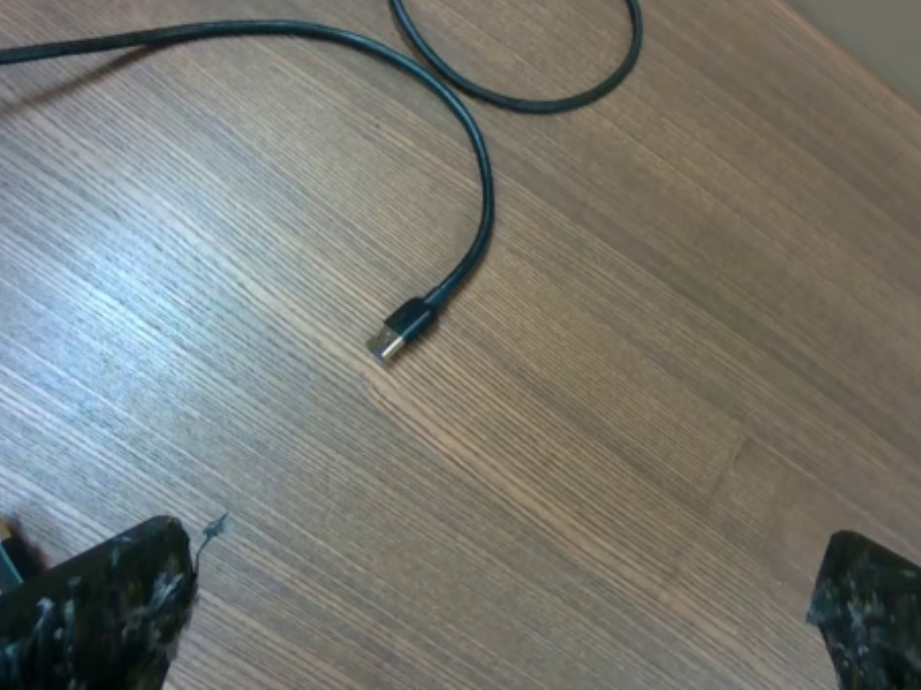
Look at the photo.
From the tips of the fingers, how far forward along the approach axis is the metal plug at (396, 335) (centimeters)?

around 18 centimeters

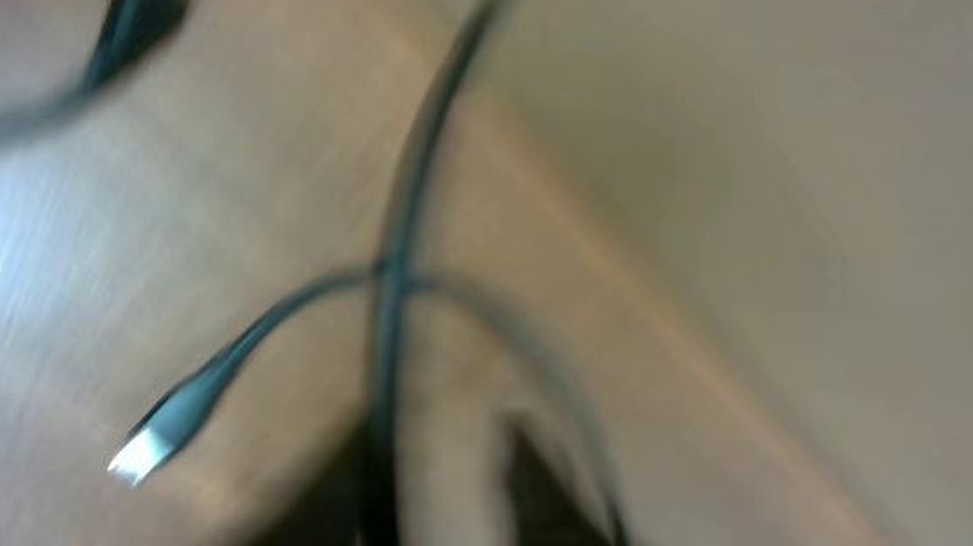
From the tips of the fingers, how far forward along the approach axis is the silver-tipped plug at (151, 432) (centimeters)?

around 6 centimeters

